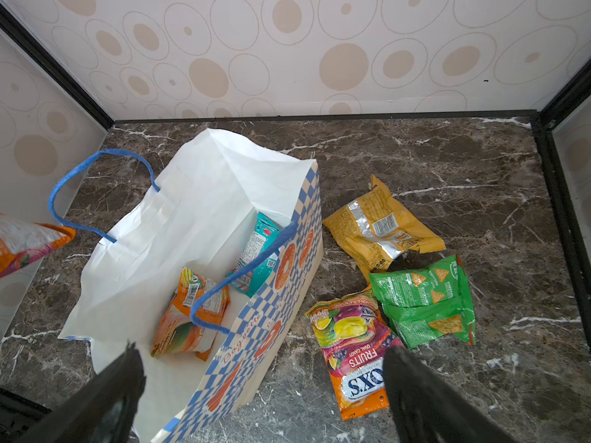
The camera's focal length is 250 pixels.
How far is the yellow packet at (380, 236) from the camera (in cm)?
44.5
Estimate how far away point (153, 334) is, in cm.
34.4
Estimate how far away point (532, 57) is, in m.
0.456
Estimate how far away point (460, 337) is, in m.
0.366
